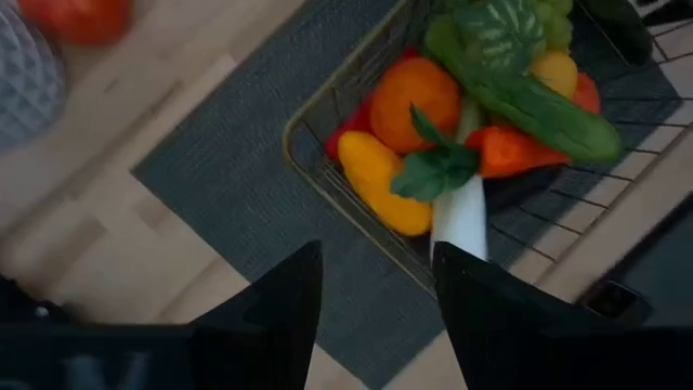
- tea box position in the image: No tea box in view
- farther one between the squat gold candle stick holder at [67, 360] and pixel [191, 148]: Not found
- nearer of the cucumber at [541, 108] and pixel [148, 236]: The cucumber at [541, 108]
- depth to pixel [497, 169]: 10.0 inches
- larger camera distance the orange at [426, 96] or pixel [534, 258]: Pixel [534, 258]
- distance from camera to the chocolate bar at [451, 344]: Can't see any chocolate bar
